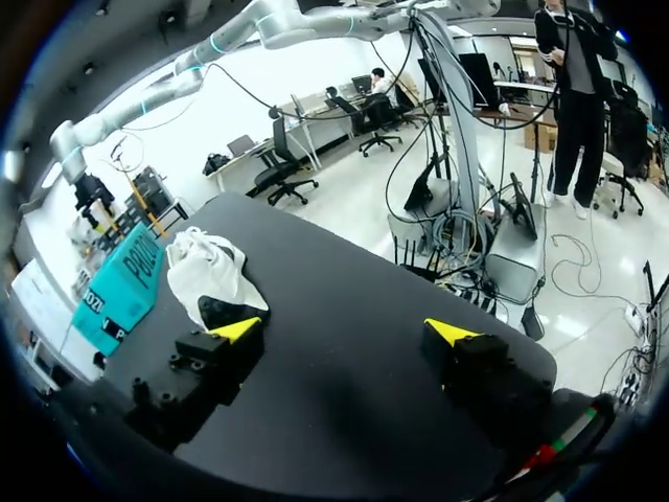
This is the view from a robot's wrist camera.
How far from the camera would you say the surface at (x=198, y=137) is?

The estimated depth of the surface at (x=198, y=137) from the camera is 236.2 cm.

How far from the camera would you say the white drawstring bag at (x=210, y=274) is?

The estimated depth of the white drawstring bag at (x=210, y=274) from the camera is 20.2 cm.

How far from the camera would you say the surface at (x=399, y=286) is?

The estimated depth of the surface at (x=399, y=286) from the camera is 22.2 cm.

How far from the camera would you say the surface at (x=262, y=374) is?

The estimated depth of the surface at (x=262, y=374) from the camera is 18.8 cm.

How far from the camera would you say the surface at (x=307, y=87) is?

The estimated depth of the surface at (x=307, y=87) from the camera is 297.1 cm.

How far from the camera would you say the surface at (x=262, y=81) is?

The estimated depth of the surface at (x=262, y=81) from the camera is 251.0 cm.

